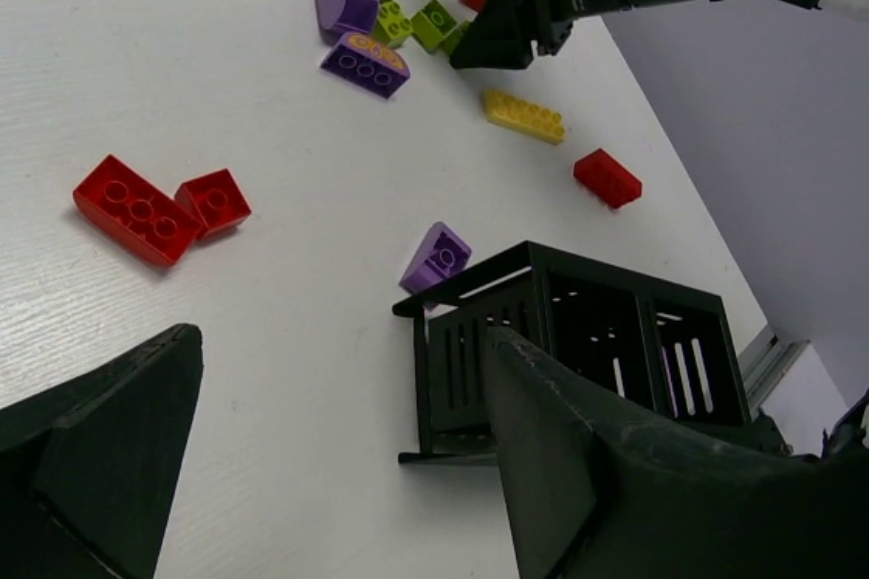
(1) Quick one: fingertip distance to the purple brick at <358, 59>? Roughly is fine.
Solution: roughly 361 millimeters
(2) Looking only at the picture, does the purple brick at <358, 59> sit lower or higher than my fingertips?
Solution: higher
